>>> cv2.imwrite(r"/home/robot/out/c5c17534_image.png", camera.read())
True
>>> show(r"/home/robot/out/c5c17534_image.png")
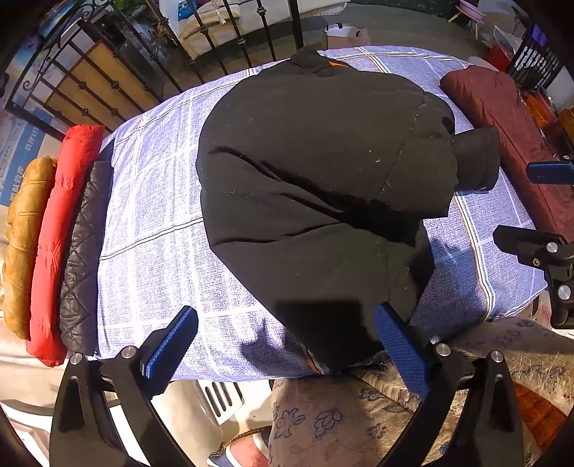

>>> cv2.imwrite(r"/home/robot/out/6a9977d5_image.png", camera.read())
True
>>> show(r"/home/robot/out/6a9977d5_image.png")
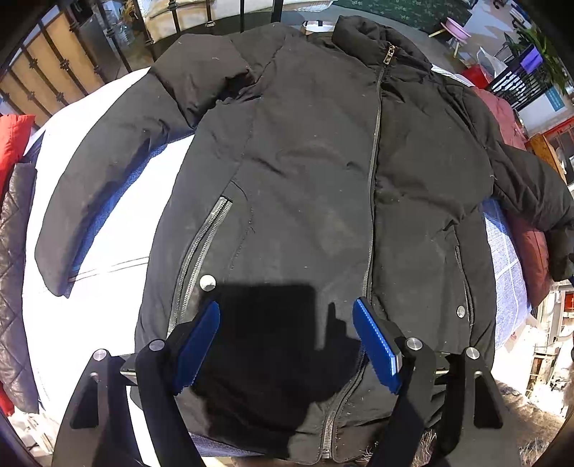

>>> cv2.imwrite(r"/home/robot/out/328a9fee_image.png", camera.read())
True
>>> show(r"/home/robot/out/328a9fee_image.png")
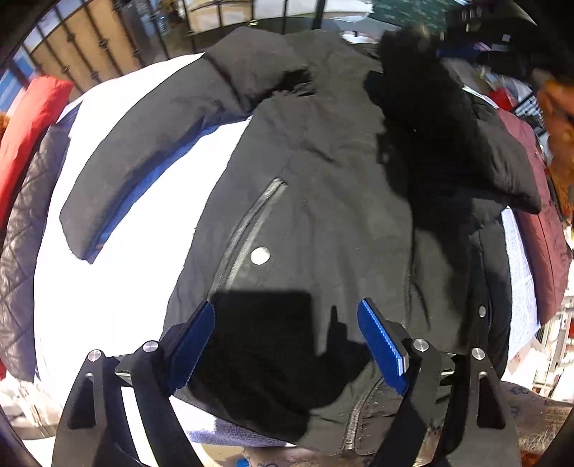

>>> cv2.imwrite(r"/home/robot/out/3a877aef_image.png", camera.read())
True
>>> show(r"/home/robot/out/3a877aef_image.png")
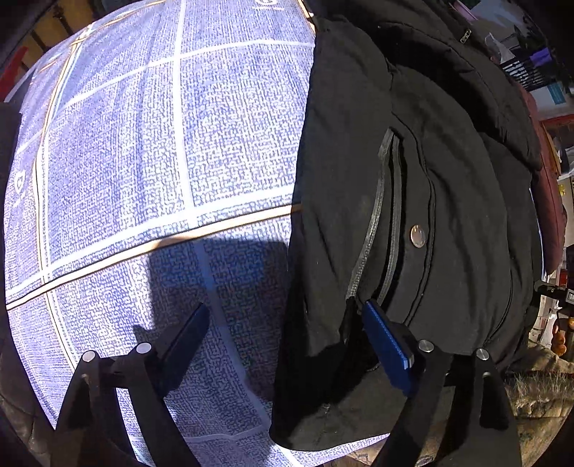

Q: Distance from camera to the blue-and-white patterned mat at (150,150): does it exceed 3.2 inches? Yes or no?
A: Yes.
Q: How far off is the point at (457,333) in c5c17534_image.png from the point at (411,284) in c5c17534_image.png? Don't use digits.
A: Six inches.
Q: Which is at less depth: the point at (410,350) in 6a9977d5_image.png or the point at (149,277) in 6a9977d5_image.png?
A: The point at (410,350) in 6a9977d5_image.png.
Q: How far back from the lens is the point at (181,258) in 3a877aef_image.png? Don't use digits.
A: Six inches.
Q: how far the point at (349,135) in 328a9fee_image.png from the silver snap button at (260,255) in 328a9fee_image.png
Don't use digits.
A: Seven inches.
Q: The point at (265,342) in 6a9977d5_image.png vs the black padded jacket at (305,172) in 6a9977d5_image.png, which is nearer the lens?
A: The point at (265,342) in 6a9977d5_image.png.
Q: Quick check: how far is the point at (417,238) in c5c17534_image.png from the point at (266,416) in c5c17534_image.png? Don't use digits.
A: Forty-one inches.
